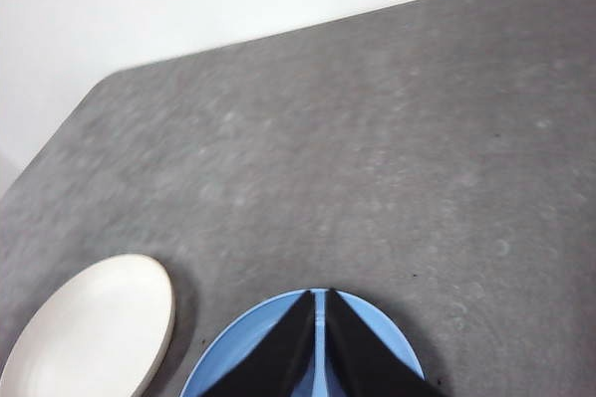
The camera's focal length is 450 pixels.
### Should the end effector go left or right so it's aligned with the white plate at (89, 351)? Tell me briefly.
Left!

### Should the end effector go left or right so it's aligned with the blue plate at (240, 337)? Tell me briefly.
Left!

### distance camera the white plate at (89, 351)
Measure in meters. Tell me briefly.
It's about 0.459 m away.

### Along the gripper frame's vertical axis, how far is the blue plate at (240, 337) from where the gripper points, in meters? Tell me briefly.
You need 0.175 m down.

